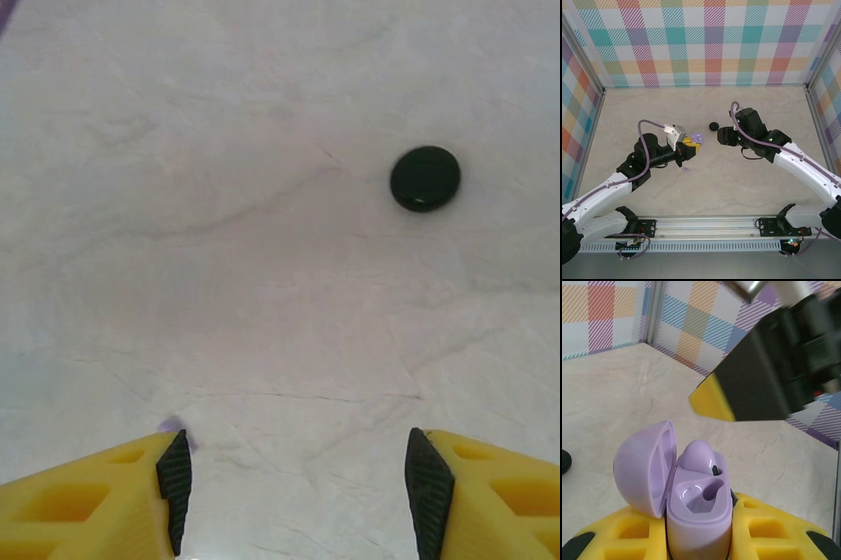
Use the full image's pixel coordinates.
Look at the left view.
**Question:** Fingertips to the black case @ column 424, row 180, what's the distance?
**Answer:** 0.266m

